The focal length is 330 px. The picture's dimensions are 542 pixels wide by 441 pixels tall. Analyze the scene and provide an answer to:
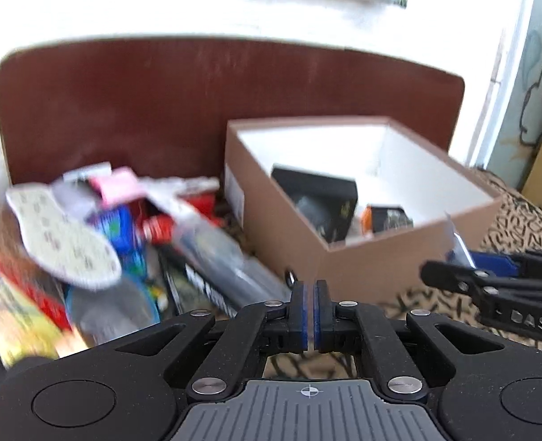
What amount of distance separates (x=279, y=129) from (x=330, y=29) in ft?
0.64

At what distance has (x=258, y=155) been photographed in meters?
0.49

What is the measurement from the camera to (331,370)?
29.1cm

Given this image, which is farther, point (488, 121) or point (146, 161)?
point (488, 121)

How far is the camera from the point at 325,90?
498mm

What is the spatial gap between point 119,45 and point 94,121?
0.10 metres

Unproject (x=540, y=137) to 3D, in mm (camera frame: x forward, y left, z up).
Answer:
(1065, -1162, 359)

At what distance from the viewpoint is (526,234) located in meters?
0.53

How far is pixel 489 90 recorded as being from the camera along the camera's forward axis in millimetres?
749

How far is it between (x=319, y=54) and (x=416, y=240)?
1.051 feet

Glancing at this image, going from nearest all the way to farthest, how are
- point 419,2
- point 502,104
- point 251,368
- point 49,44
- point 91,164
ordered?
1. point 251,368
2. point 49,44
3. point 91,164
4. point 419,2
5. point 502,104

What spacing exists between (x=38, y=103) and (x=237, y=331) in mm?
419

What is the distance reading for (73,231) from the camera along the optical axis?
0.894ft

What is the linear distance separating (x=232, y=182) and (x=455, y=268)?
0.33 meters

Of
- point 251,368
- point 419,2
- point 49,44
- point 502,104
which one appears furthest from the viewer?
point 502,104

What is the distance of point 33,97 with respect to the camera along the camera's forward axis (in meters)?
0.32

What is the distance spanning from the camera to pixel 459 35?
0.59m

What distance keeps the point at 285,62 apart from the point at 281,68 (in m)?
0.01

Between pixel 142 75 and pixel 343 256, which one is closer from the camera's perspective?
pixel 343 256

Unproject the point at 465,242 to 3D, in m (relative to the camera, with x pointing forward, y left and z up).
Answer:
(0.382, -0.253, -0.031)

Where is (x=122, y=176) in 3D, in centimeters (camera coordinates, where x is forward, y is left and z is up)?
(38.6, 18.8, 5.3)

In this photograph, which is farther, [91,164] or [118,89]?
[91,164]

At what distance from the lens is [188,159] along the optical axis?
1.545ft
